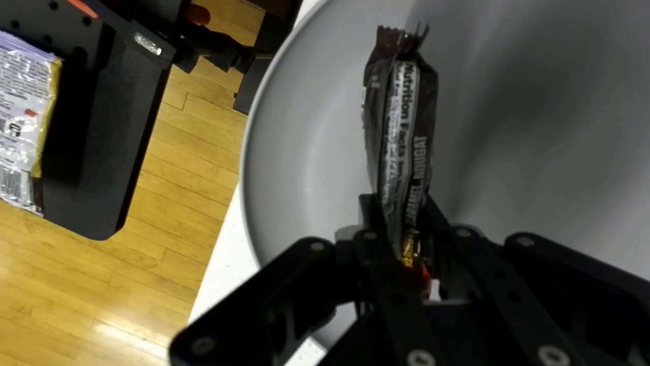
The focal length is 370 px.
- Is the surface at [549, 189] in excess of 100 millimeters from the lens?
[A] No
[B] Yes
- [B] Yes
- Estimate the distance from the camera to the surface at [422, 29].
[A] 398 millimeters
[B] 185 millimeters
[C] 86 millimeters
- [B] 185 millimeters
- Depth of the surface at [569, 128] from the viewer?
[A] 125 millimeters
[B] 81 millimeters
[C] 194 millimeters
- [C] 194 millimeters
